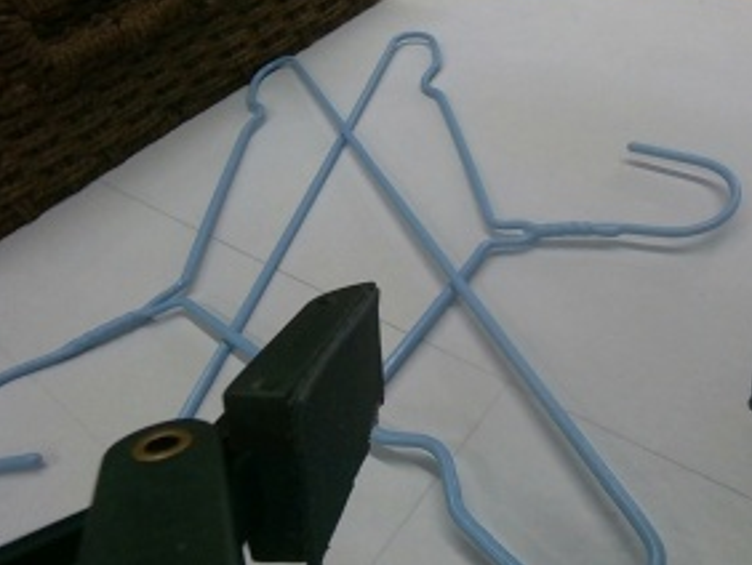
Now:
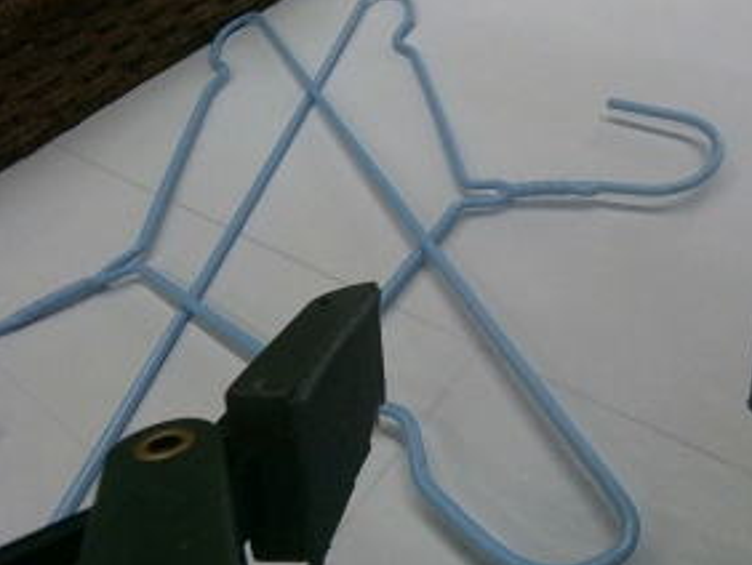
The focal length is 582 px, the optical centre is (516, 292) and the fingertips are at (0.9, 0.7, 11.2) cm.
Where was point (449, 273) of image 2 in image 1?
[478, 310]
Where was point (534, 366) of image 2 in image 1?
[561, 401]
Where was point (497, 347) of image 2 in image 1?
[525, 382]
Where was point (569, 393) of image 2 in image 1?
[594, 427]
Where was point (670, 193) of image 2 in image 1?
[689, 235]
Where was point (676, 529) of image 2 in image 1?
[700, 561]
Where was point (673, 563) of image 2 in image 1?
out of view
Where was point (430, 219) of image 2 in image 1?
[459, 258]
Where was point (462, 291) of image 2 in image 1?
[491, 328]
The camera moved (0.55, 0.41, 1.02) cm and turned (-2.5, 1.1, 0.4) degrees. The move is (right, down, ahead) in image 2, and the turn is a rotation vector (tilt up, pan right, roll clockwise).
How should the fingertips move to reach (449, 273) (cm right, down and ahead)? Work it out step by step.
In image 1: (478, 310)
Lens distortion: small
Corrected for the turn = (478, 310) rotated by (2.5, -1.1, -0.4) degrees = (467, 285)
Disparity in x = 467 - 449 = 18 px
Pixels from centre = 467 - 516 = -49 px
Depth = (focal length * move right - pixels from centre * move ahead) / disparity = (582 * 0.55 - (-49) * 1.02) / 18 = (320.1 - (-49.98)) / 18 = 370.08 / 18 = 20.6 cm
Right of the camera = (x - centre x) * depth / focal length = (449 - 516) * 20.6 / 582 = -2.4 cm
Down from the camera = (y - centre y) * depth / focal length = (273 - 292) * 20.6 / 582 = -0.7 cm
From the fingertips = (right, down, depth) - fingertips = (-2.4, -0.7, 20.6) - (0.9, 0.7, 11.2) = (-3.3, -1.4, 9.4) cm
Between the fingers? no
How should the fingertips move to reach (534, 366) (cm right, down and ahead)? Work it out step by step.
In image 1: (561, 401)
Lens distortion: small
Corrected for the turn = (561, 401) rotated by (2.5, -1.1, -0.4) degrees = (550, 375)
Disparity in x = 550 - 534 = 16 px
Pixels from centre = 550 - 516 = 34 px
Depth = (focal length * move right - pixels from centre * move ahead) / disparity = (582 * 0.55 - 34 * 1.02) / 16 = (320.1 - 34.68) / 16 = 285.42 / 16 = 17.8 cm
Right of the camera = (x - centre x) * depth / focal length = (534 - 516) * 17.8 / 582 = 0.6 cm
Down from the camera = (y - centre y) * depth / focal length = (366 - 292) * 17.8 / 582 = 2.3 cm
From the fingertips = (right, down, depth) - fingertips = (0.6, 2.3, 17.8) - (0.9, 0.7, 11.2) = (-0.3, 1.6, 6.6) cm
Between the fingers? no
